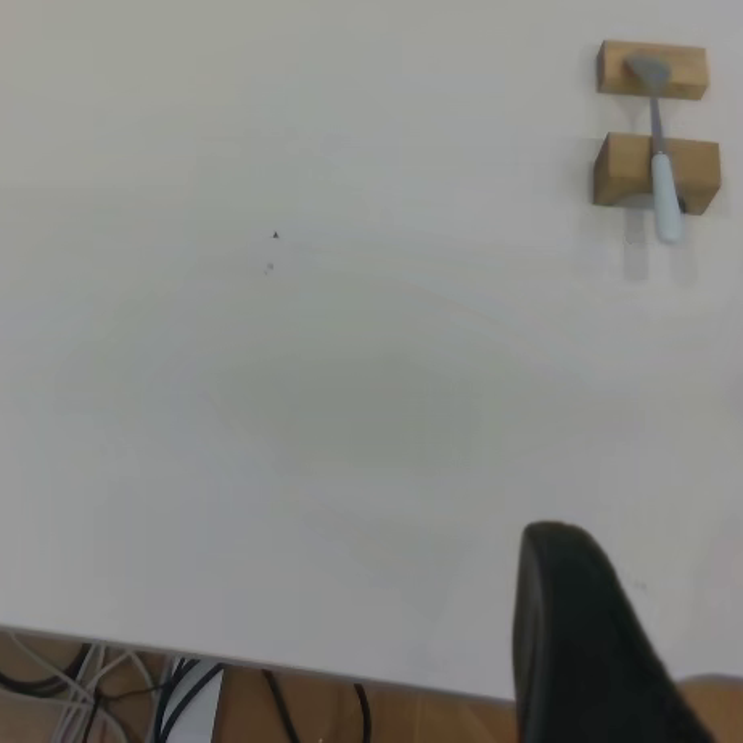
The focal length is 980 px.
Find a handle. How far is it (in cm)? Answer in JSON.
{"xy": [665, 197], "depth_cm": 52.5}
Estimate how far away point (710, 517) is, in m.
0.481
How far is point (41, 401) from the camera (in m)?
0.516
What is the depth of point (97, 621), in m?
0.465
